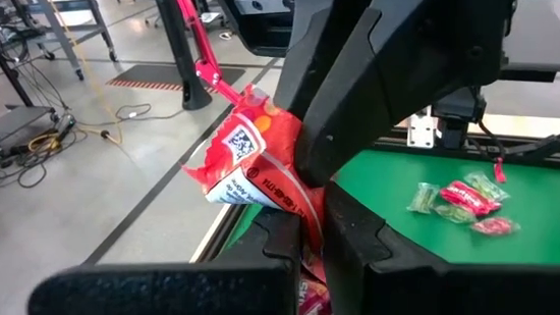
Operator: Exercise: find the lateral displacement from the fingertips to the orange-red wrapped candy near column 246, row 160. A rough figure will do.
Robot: About 0.02 meters to the left.
